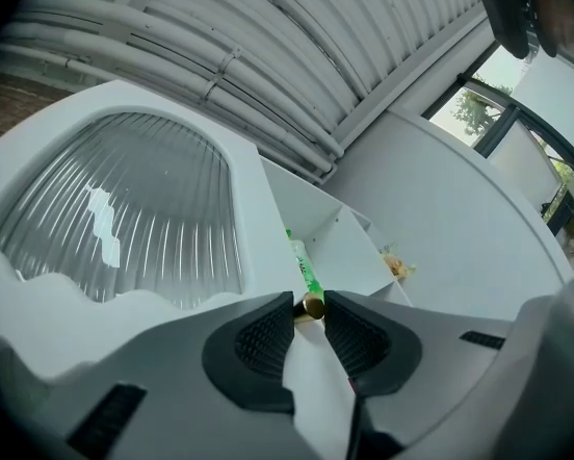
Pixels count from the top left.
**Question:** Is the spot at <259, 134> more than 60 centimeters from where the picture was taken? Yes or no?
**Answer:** Yes.

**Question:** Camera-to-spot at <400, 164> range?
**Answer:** 90.6 centimeters.

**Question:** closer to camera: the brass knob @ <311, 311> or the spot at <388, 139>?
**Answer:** The brass knob @ <311, 311>.

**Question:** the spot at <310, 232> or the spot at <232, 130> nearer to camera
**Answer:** The spot at <310, 232>.

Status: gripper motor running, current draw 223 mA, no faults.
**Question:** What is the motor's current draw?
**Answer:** The gripper motor is drawing 223 mA.

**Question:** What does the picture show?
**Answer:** A gripper holds a small gold-coloured object in front of white furniture with an arched ribbed panel and open shelves, under a white corrugated ceiling with pipes.

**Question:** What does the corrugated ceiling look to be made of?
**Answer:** Painted metal

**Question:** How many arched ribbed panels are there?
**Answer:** Just one

